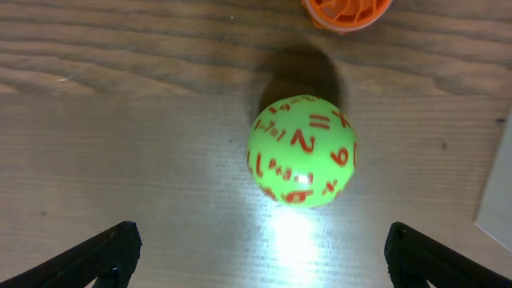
How far is it from the fingertips to the orange disc? No need to be exact. Answer in a sentence.
=> The separation between the fingertips and the orange disc measures 0.13 m.
